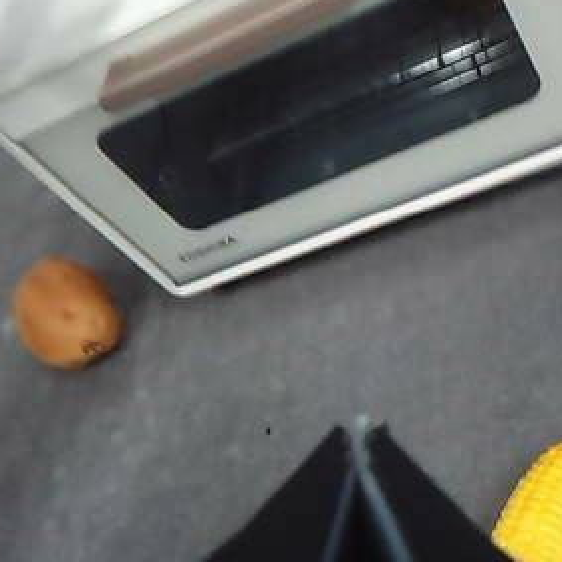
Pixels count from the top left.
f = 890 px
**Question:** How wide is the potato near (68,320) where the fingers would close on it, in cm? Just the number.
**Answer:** 6.3

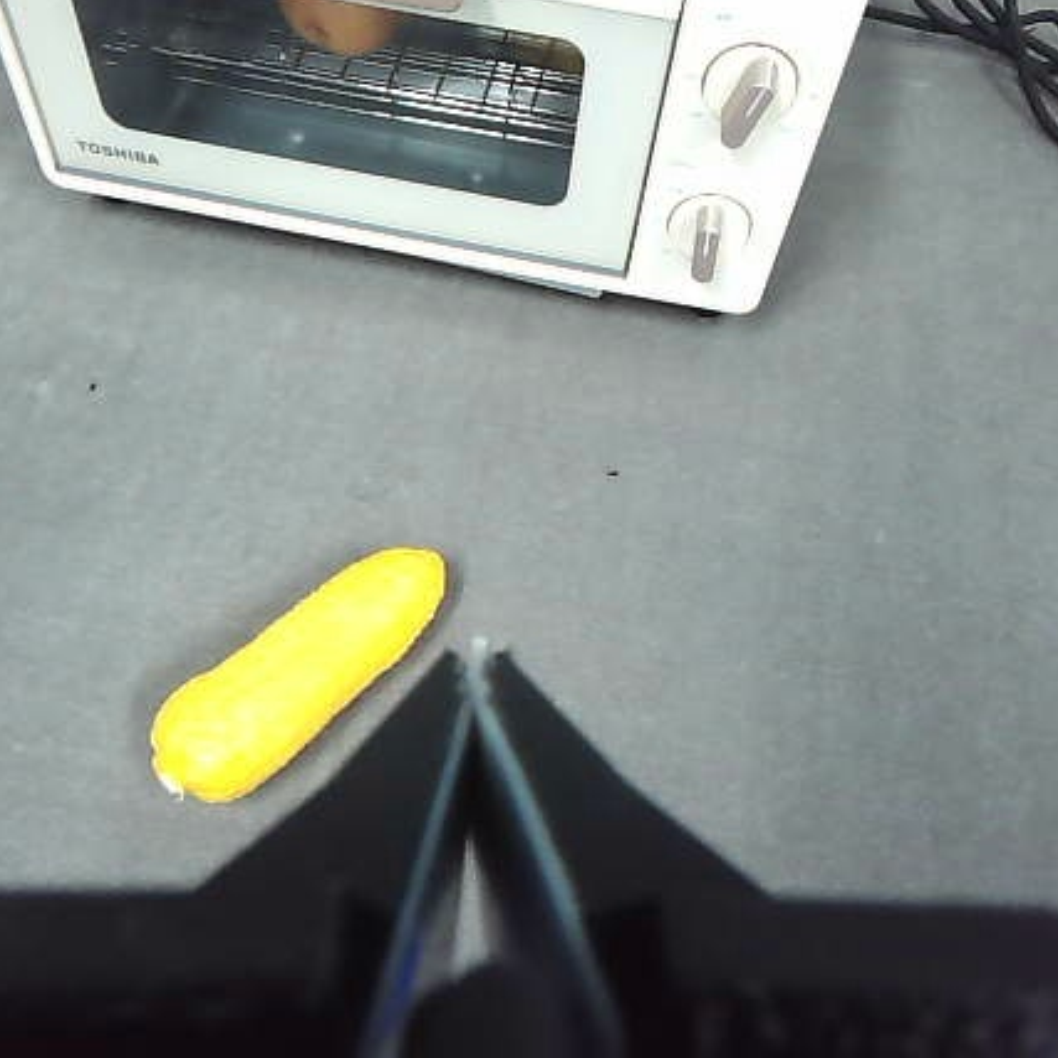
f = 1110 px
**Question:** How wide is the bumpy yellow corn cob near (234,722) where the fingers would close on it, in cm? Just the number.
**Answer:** 4.2

